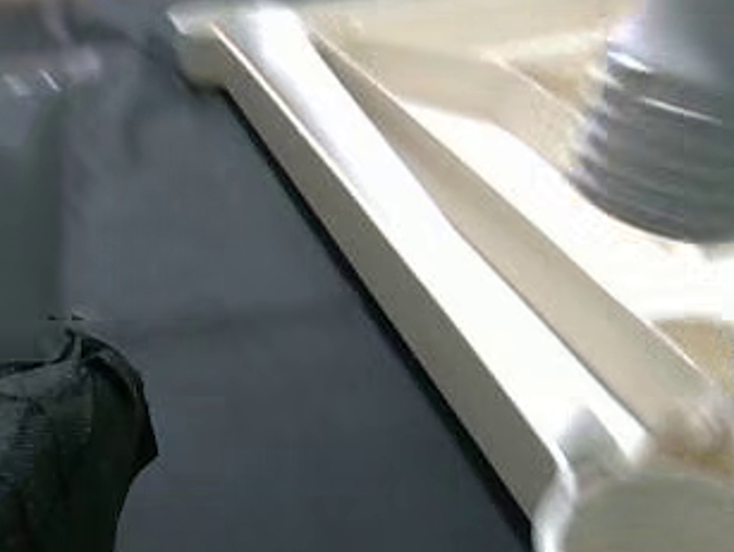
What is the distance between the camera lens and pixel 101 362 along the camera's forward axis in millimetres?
92

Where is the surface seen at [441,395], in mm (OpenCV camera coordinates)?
(26, 42, 339)

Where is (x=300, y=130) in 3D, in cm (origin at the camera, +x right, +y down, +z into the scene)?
(-3.1, -6.9, 47.1)

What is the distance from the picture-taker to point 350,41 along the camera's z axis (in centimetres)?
59.2

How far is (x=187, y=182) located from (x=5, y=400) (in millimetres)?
429

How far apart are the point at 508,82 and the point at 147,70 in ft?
0.872

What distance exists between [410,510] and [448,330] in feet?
0.195

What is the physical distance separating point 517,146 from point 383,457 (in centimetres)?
22.7

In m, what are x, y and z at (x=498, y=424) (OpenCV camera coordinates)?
(0.038, 0.044, 0.285)

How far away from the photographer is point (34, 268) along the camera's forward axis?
430mm

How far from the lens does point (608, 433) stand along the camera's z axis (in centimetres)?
25.7

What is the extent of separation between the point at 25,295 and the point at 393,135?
18.6 cm

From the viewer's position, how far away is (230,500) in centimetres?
29.7

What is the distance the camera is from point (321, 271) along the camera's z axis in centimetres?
41.6

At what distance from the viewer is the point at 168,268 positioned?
1.393 feet

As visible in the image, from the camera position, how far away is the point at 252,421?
330 mm

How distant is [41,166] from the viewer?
530 millimetres

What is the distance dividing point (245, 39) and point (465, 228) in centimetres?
26.0
